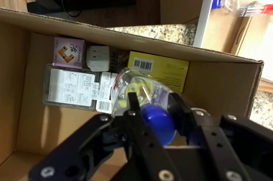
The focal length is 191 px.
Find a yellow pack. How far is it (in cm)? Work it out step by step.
Position in the image: (172, 69)
Edges: (127, 63), (185, 77)
Span in pixels = √((185 − 127)² + (77 − 63)²) = 60 px
Actual span ≈ 13.9 cm
Distance = focal length × actual span / span in pixels = 191 × 13.9 / 60 = 44.2 cm
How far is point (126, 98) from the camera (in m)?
0.204
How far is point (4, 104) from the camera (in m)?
0.392
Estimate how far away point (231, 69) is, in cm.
28.6
